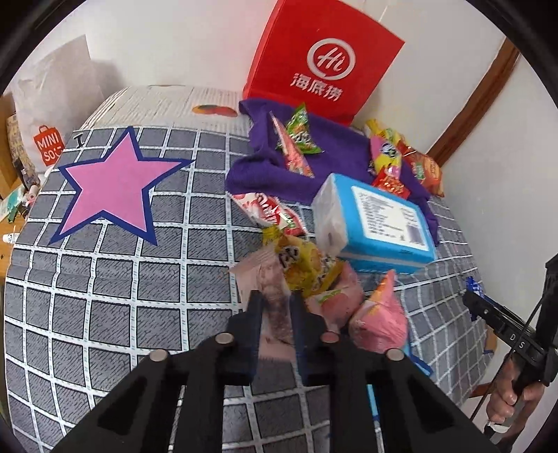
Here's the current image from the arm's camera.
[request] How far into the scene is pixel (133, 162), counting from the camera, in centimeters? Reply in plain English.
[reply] Somewhere near 20.8 cm.
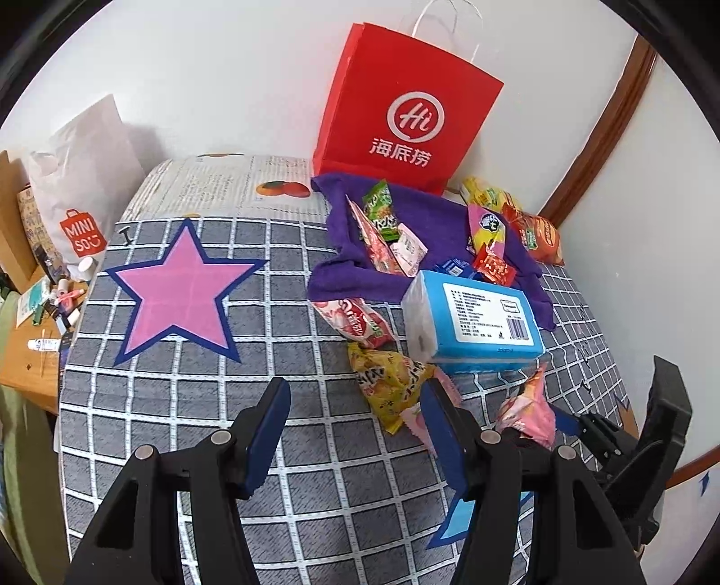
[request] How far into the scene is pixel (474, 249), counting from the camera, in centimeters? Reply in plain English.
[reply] Somewhere near 40.4 cm.
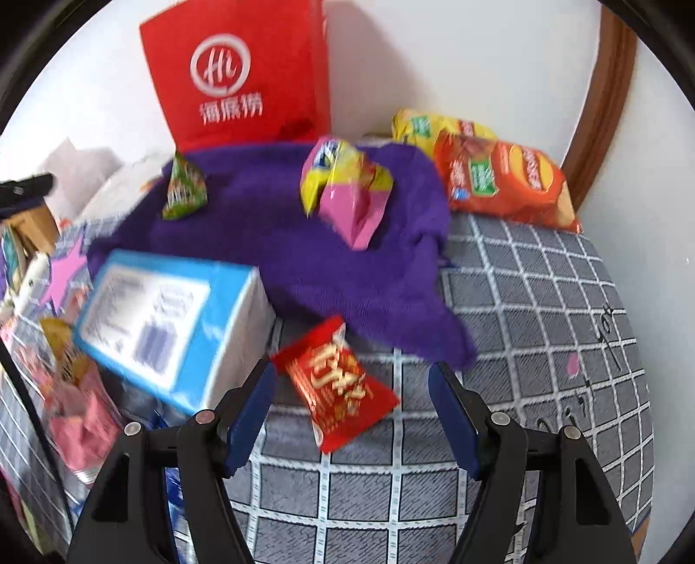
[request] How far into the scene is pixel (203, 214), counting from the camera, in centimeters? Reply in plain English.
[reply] Somewhere near 25.6 cm.
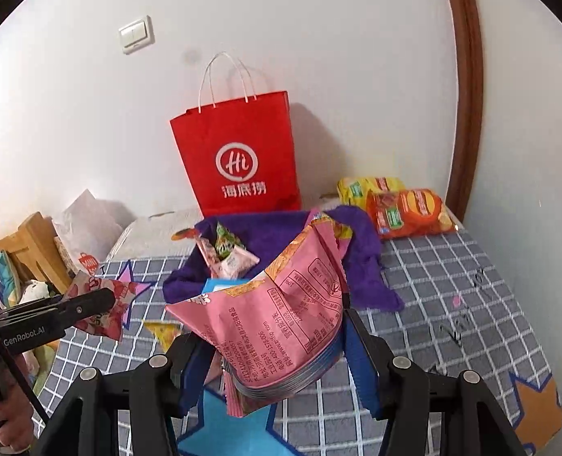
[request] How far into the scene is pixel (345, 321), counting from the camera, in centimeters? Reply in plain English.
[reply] Somewhere near 9.9 cm.
